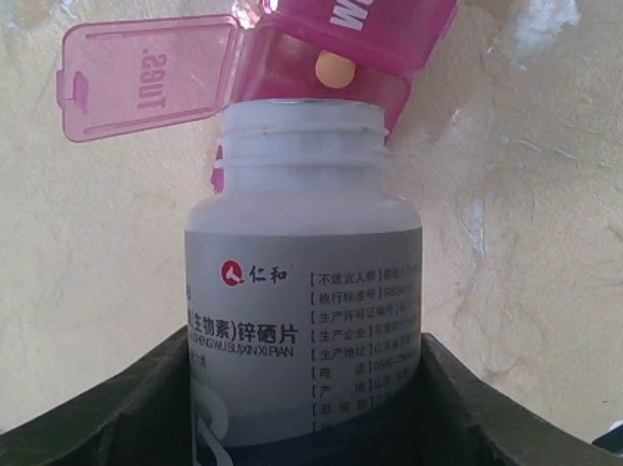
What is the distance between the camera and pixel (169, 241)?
8.6 inches
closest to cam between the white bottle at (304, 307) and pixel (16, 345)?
the white bottle at (304, 307)
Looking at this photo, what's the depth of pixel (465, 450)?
3.0 inches
